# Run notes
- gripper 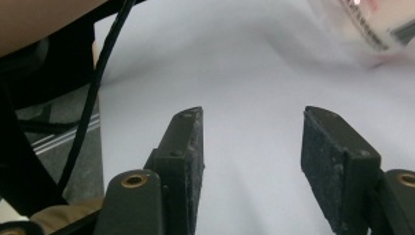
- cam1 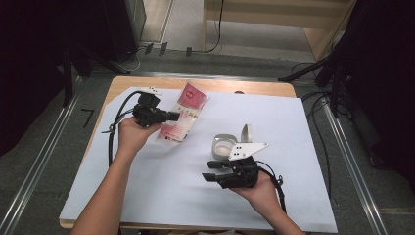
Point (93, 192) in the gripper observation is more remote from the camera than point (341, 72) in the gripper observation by eighty-six centimetres.
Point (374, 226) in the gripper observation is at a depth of seven centimetres.
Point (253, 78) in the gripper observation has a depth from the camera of twenty-eight centimetres.
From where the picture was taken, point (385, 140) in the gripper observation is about twenty centimetres away.
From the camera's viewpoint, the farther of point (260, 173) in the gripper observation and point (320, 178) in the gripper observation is point (260, 173) in the gripper observation.
